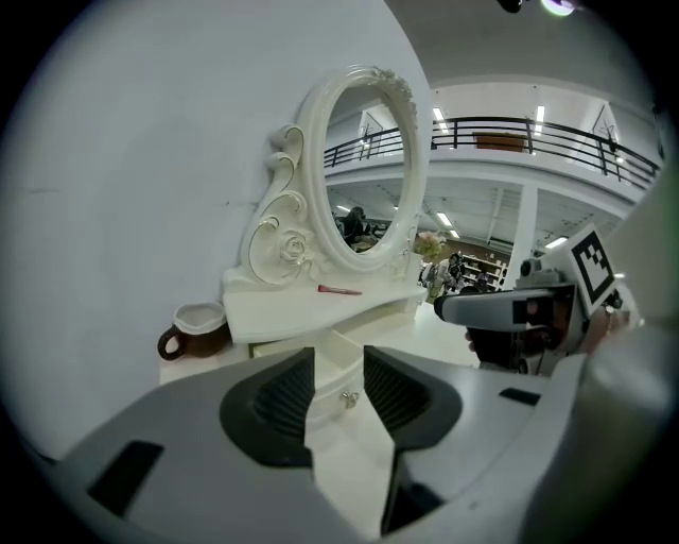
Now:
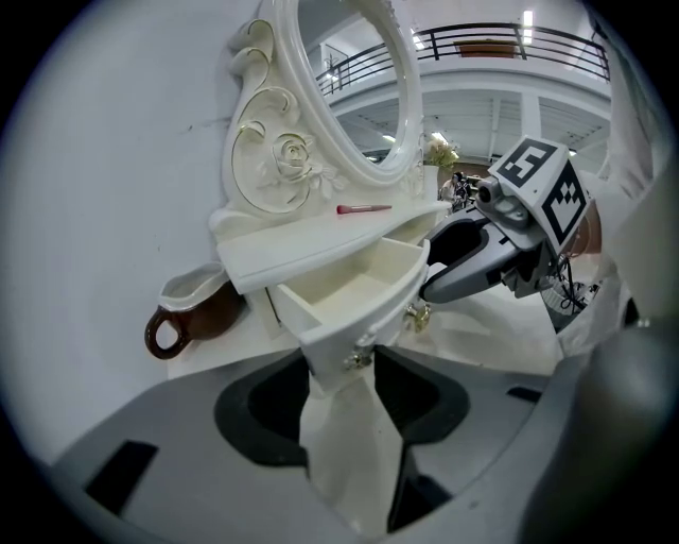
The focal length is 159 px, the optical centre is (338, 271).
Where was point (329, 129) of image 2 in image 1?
[326, 228]
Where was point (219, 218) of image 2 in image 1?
[230, 278]
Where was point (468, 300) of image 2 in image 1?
hidden
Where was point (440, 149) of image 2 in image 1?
[428, 241]
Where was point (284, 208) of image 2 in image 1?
[278, 281]
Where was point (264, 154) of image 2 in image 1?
[274, 241]
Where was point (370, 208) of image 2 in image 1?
[344, 292]
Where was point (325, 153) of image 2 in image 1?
[319, 245]
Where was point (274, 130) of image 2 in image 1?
[285, 224]
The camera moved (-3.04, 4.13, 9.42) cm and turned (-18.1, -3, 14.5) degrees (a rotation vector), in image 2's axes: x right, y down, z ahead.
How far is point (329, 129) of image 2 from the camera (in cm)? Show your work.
Match in image 1: (326, 228)
Lens distortion: too large to triangulate
Estimated depth ~ 20.9 cm
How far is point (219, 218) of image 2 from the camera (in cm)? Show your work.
Match in image 1: (230, 278)
Lens distortion: too large to triangulate
Estimated depth ~ 16.8 cm
